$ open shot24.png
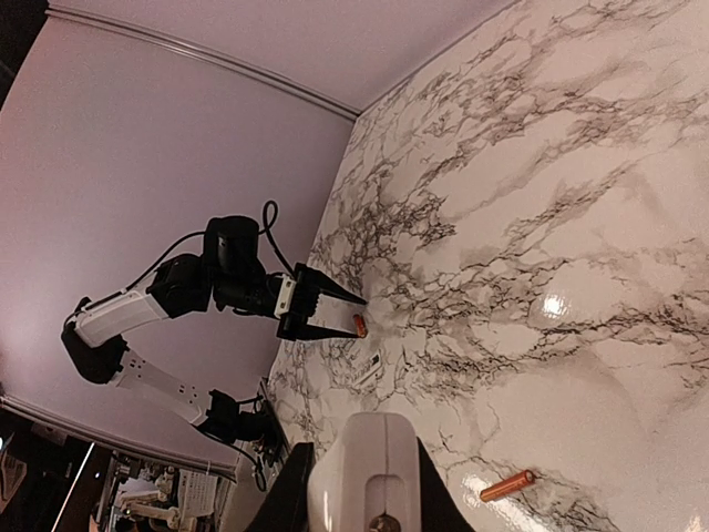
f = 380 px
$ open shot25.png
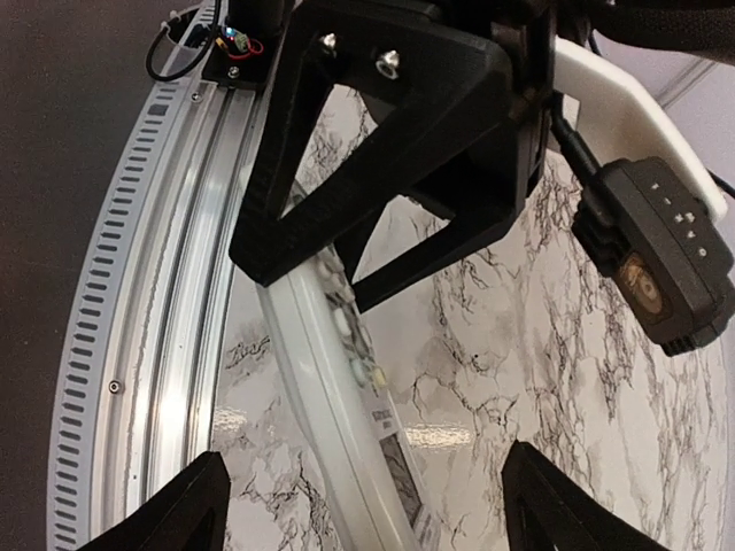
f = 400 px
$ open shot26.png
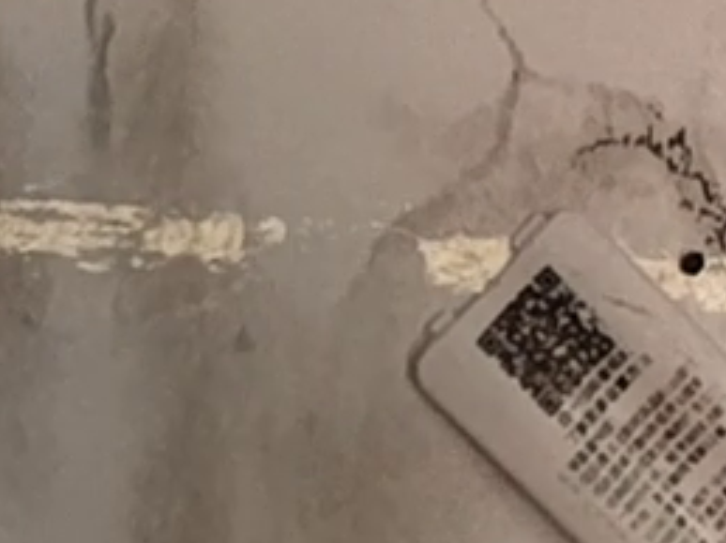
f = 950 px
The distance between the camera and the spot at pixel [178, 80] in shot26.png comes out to 3.8 inches.
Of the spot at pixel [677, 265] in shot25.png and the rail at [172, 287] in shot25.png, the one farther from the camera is the rail at [172, 287] in shot25.png.
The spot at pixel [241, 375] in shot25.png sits 10.8 inches from the camera.
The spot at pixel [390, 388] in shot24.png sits 15.6 inches from the camera.
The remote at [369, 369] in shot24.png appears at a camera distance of 17.7 inches.
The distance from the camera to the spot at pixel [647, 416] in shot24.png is 5.8 inches.
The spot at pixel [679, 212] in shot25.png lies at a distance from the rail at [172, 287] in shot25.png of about 12.0 inches.
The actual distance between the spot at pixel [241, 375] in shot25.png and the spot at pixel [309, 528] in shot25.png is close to 4.9 inches.
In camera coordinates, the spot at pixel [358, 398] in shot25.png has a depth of 3.5 inches.
